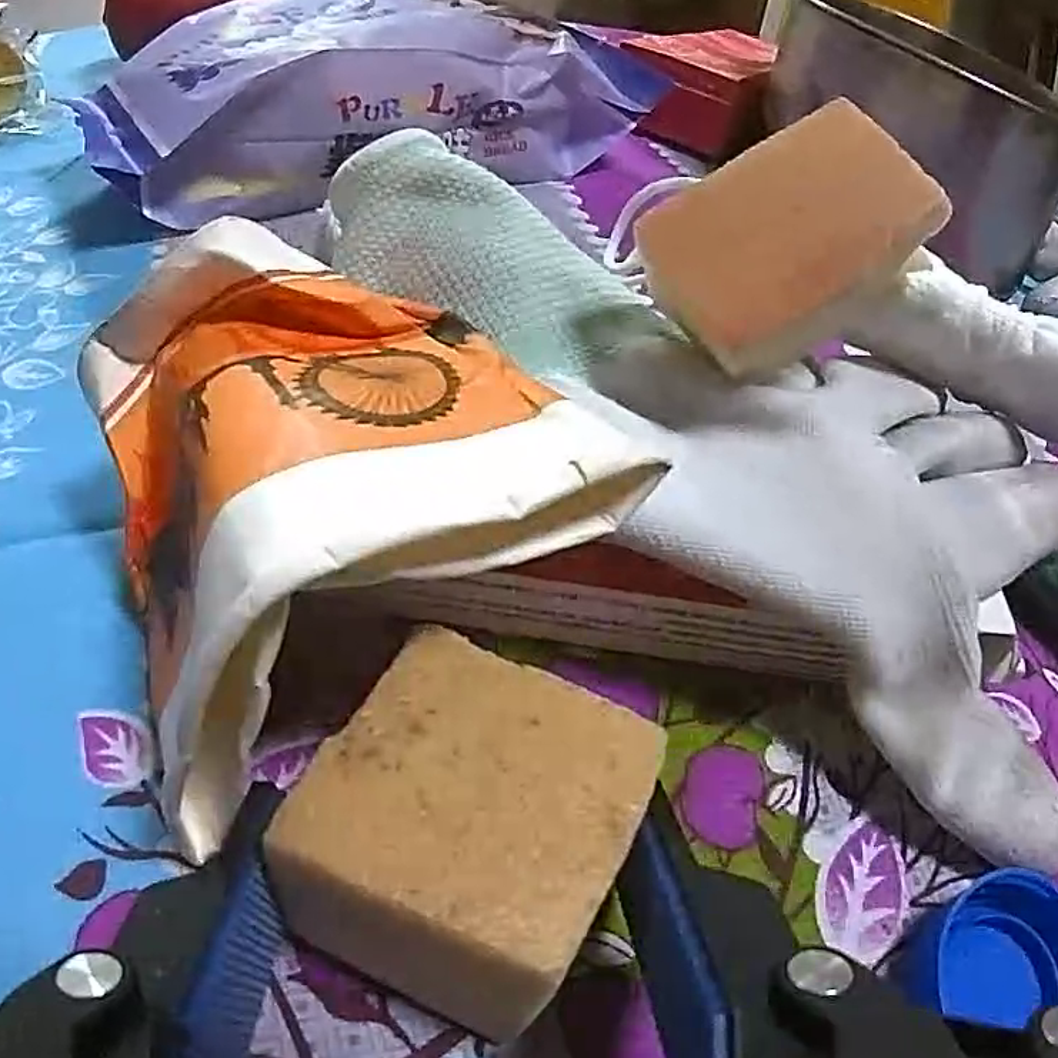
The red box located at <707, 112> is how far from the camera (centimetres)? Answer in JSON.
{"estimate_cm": 31.3}

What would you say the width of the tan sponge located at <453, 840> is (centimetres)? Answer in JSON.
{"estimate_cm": 3.8}

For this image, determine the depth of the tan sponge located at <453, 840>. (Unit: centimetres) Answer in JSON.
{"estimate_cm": 9.9}

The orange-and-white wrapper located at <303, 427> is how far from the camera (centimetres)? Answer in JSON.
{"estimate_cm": 11.0}

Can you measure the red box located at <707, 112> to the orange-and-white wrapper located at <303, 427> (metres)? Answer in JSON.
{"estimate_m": 0.298}

